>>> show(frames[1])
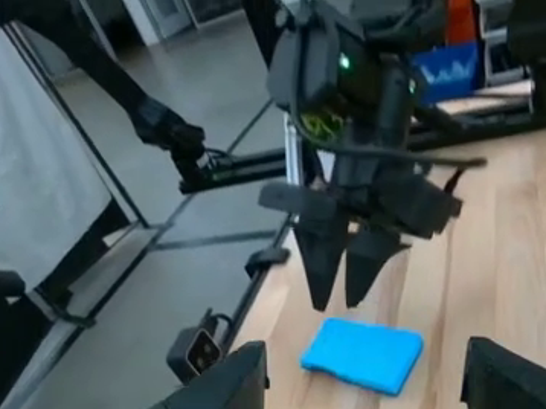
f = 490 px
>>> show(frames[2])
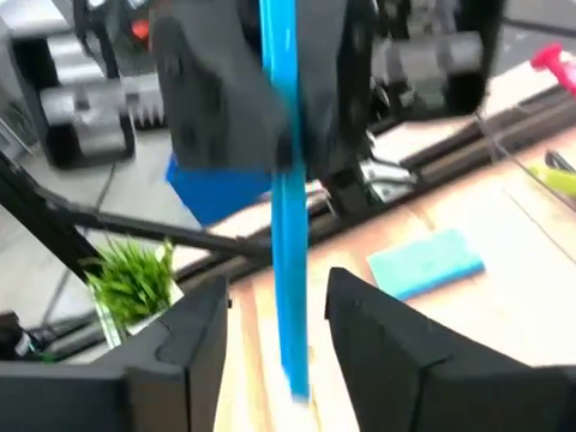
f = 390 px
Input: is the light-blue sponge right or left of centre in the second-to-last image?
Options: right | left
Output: right
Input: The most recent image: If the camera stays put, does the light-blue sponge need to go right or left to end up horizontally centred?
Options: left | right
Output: left
